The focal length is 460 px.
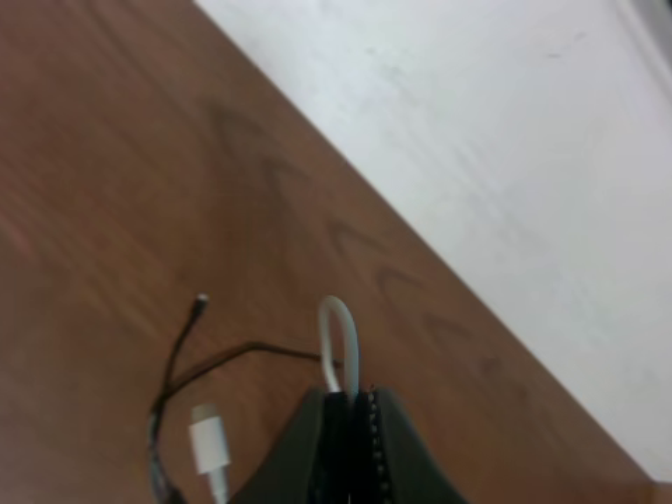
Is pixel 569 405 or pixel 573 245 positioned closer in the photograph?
pixel 573 245

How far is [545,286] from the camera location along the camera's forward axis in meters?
0.648

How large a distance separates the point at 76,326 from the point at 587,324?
66.2 centimetres

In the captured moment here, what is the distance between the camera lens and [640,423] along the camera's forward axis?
789mm

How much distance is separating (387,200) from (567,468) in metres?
0.551

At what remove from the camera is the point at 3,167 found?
0.397 metres

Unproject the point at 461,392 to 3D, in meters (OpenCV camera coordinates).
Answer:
(0.182, 0.203, 0.650)

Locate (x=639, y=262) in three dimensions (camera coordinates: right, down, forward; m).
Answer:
(0.380, 0.013, 0.553)

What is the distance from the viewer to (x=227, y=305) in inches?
18.90

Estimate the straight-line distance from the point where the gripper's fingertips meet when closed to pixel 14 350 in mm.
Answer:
377

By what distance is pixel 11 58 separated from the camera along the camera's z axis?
1.390 feet

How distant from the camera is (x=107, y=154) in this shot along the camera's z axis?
1.477 ft

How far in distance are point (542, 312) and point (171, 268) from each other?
541 millimetres

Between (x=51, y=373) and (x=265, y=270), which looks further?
(x=265, y=270)

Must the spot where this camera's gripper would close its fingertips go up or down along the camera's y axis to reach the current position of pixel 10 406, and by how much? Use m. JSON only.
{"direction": "down", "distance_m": 0.086}

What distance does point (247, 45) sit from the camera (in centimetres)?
57.3

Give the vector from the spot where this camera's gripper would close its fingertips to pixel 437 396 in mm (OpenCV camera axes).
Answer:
(138, 165, 525)

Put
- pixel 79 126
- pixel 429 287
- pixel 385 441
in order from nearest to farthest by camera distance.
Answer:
pixel 385 441 → pixel 79 126 → pixel 429 287

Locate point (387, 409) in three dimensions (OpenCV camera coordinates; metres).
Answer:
(0.009, 0.028, 0.081)

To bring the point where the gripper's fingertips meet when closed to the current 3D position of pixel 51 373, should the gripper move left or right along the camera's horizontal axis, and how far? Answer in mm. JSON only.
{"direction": "left", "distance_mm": 235}

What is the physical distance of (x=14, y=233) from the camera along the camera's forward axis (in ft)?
1.274

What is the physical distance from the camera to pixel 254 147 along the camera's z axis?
0.553 meters

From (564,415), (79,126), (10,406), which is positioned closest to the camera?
(10,406)

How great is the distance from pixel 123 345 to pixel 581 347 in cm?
65.8

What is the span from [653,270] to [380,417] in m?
0.616

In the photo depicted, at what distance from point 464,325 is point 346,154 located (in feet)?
1.026

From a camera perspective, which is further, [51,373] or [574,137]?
[574,137]
